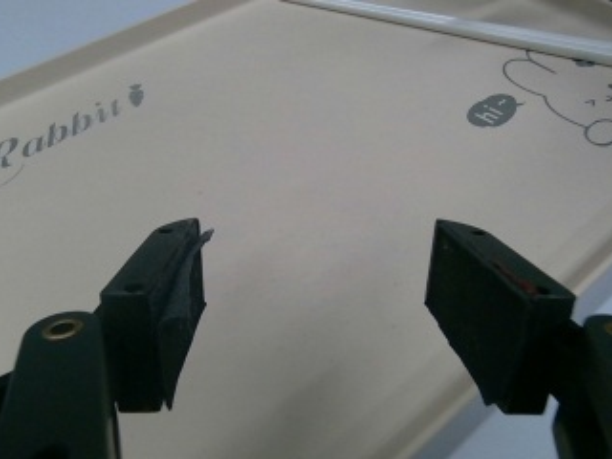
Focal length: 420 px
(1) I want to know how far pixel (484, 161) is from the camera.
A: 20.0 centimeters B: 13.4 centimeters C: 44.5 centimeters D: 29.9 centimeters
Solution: A: 20.0 centimeters
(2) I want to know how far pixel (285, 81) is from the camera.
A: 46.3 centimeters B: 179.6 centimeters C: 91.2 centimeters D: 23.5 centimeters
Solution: D: 23.5 centimeters
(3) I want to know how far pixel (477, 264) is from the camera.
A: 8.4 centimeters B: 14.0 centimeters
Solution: A: 8.4 centimeters
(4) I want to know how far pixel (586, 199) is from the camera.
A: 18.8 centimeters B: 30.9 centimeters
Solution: A: 18.8 centimeters
